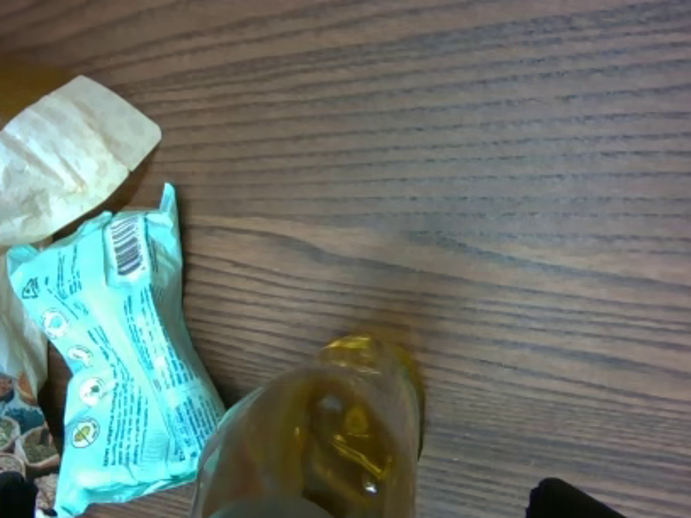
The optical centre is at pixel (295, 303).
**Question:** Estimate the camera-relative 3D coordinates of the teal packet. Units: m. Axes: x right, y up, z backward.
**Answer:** [-0.076, 0.006, -0.213]

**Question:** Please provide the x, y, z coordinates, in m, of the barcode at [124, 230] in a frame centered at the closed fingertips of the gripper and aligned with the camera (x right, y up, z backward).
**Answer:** [-0.069, 0.064, -0.127]

